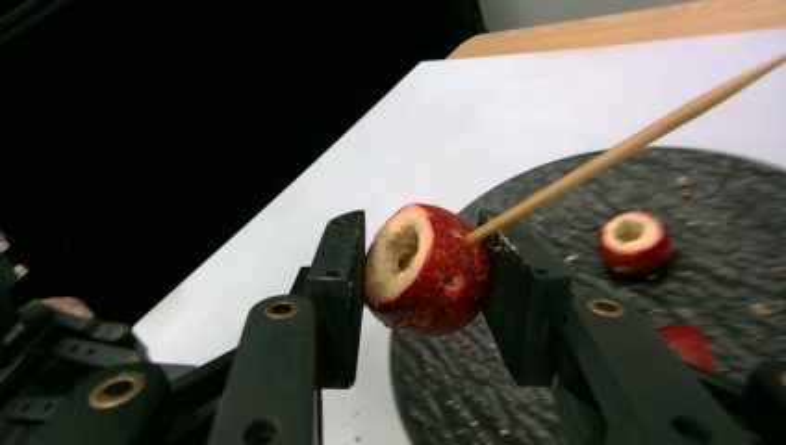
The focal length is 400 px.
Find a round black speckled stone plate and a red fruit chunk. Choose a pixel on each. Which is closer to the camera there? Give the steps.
Round black speckled stone plate: pixel (712, 191), depth ≈ 19.3 cm
Red fruit chunk: pixel (427, 271), depth ≈ 8.5 cm
Compare the depths: 8.5 < 19.3
Closer: red fruit chunk
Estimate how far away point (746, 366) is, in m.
0.148
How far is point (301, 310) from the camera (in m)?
0.069
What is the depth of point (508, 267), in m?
0.083
